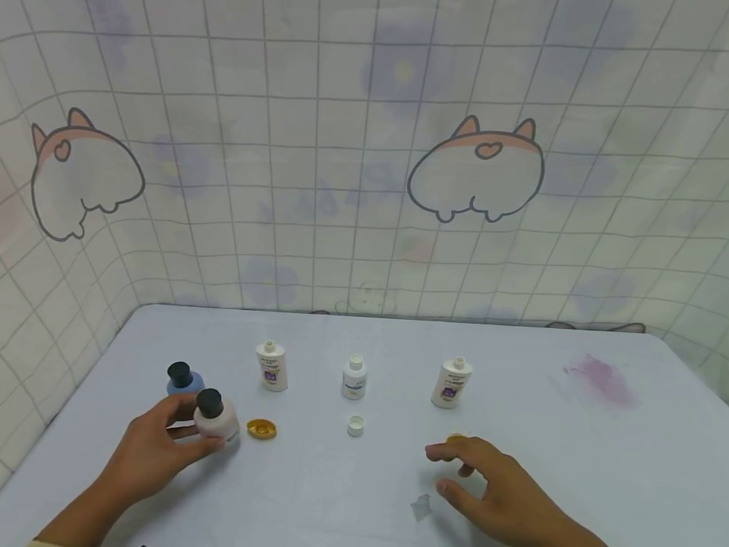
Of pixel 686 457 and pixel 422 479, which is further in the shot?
pixel 686 457

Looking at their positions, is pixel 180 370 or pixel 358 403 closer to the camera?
pixel 180 370

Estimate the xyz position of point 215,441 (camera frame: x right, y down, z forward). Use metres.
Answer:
(-0.181, 0.225, 0.445)

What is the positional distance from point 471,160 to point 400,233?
164 millimetres

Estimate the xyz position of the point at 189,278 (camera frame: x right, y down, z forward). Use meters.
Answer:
(-0.332, 0.010, 0.691)

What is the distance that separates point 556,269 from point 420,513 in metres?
0.49

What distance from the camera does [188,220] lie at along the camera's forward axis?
609 millimetres

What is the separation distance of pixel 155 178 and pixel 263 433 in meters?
0.45

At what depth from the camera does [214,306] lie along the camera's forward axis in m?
0.74

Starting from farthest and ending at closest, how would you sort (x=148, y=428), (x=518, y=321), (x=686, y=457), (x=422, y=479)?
(x=518, y=321)
(x=686, y=457)
(x=422, y=479)
(x=148, y=428)

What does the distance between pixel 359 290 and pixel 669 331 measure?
60.4 cm

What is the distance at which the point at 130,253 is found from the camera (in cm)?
64.0

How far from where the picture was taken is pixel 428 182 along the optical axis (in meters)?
0.59

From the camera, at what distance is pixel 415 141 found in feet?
1.81

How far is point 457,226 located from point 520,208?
0.336ft

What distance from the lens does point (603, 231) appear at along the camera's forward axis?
2.157 feet

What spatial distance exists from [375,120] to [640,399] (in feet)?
2.04

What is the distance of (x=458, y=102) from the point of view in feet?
1.71

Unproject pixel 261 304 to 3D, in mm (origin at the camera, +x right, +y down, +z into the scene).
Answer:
(-207, 67, 737)

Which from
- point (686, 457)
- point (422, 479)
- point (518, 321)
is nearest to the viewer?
point (422, 479)

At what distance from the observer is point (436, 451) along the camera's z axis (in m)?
0.45

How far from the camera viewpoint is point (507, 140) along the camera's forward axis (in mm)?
554
